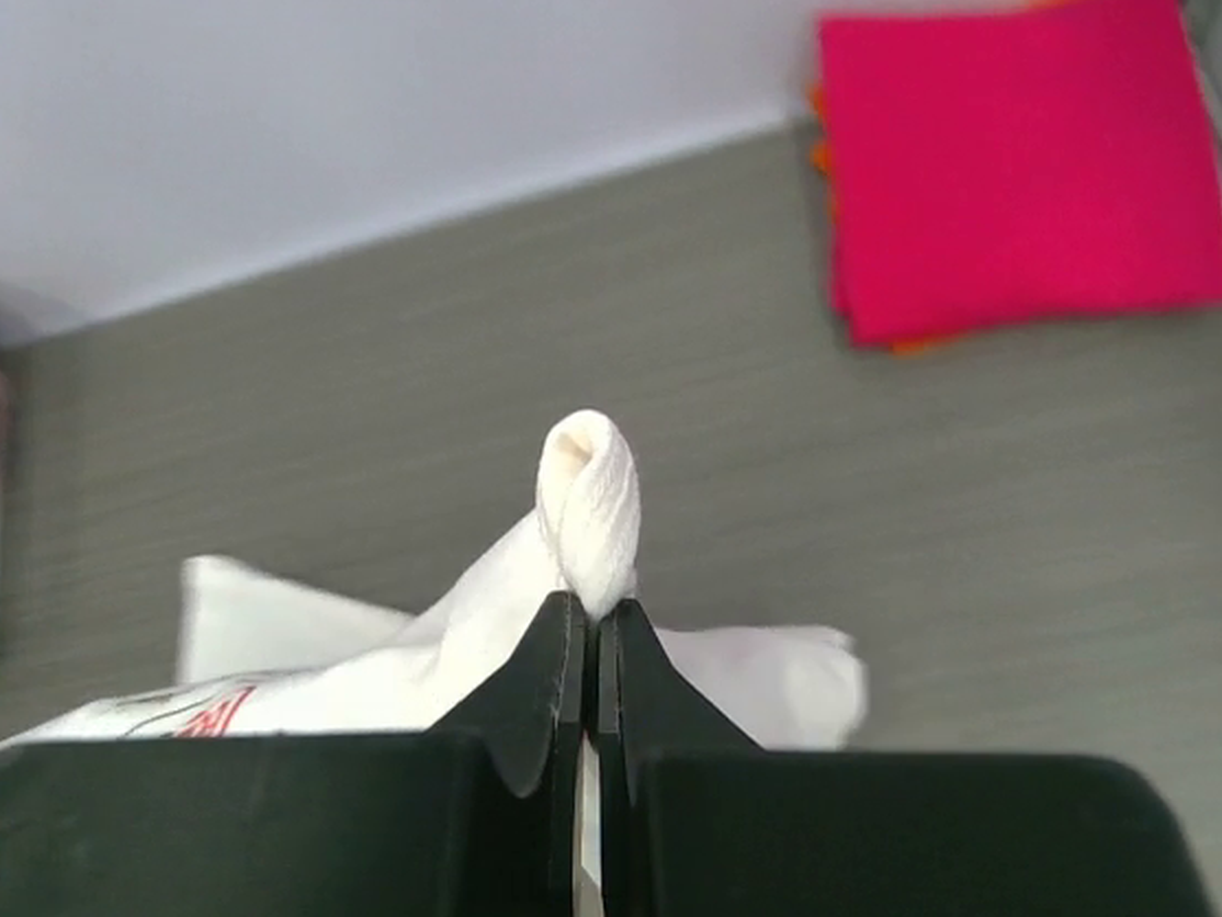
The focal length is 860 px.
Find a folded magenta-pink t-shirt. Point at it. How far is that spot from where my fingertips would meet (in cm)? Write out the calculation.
Where the fingertips would meet: at (594, 620), depth ~ 14.9 cm
Folded magenta-pink t-shirt: at (1025, 156), depth ~ 52.4 cm
Ahead = object depth - fingertip depth = 52.4 - 14.9 = 37.5 cm
Right of the fingertips ~ 25.8 cm
Down from the fingertips ~ -24.0 cm
Distance = sqrt(ahead**2 + right**2 + down**2) = sqrt(37.5**2 + 25.8**2 + (-24.0)**2) = 51.5 cm
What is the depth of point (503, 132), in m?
0.638
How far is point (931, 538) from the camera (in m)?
0.512
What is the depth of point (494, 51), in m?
0.573
